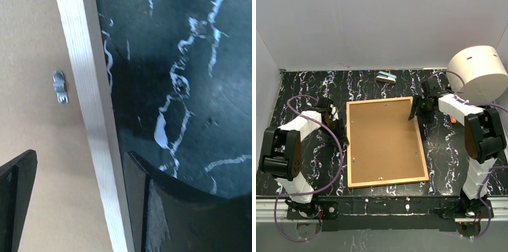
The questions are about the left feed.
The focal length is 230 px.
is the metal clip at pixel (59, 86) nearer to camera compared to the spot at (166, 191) No
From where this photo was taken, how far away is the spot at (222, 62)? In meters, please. Its depth is about 0.137 meters.
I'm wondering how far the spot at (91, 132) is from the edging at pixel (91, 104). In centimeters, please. roughly 2.2 centimeters
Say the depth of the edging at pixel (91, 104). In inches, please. Depth: 5.8 inches.
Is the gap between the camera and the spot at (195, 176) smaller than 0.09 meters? No
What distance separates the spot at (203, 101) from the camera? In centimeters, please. Its depth is about 14.9 centimeters.
